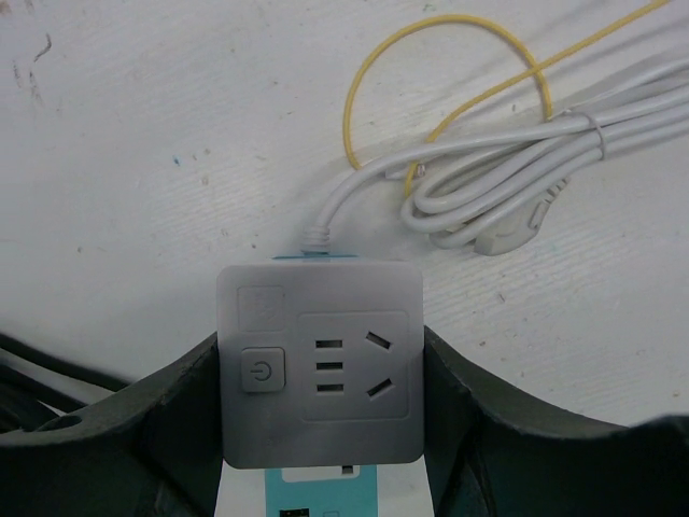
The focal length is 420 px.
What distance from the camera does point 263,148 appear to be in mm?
233

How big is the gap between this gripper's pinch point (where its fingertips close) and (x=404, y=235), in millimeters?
106

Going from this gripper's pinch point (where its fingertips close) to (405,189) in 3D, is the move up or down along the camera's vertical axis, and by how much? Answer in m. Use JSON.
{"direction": "up", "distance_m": 0.065}

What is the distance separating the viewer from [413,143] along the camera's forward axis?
9.10 inches

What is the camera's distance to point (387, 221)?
0.780 ft

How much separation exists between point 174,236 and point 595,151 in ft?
0.794

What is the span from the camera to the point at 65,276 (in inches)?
9.64

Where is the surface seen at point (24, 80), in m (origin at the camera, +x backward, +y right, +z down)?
(-0.229, -0.180, -0.100)

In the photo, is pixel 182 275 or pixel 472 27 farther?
pixel 182 275

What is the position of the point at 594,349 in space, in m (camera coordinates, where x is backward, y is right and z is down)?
(-0.248, 0.145, 0.052)

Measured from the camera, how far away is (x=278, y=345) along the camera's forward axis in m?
0.118

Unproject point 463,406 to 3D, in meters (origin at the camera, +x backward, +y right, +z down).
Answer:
(-0.091, 0.024, 0.032)

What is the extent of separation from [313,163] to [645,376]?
0.234 meters

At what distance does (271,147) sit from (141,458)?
0.617 ft

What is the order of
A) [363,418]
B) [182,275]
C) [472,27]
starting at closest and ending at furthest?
1. [363,418]
2. [472,27]
3. [182,275]

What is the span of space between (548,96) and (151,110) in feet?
0.716

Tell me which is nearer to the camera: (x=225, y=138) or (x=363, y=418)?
(x=363, y=418)

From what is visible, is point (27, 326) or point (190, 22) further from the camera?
point (27, 326)

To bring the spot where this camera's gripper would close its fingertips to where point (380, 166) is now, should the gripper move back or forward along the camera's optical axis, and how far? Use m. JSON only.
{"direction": "forward", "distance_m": 0.076}

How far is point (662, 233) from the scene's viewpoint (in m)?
0.237

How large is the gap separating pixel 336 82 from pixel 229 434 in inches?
7.25

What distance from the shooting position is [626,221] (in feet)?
0.774

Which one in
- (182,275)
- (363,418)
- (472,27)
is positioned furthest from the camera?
(182,275)

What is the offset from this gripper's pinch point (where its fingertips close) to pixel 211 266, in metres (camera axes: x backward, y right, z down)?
(-0.095, -0.073, -0.022)

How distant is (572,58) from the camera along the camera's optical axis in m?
0.223

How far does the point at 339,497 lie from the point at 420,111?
7.67 inches

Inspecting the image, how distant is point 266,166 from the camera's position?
23.4cm
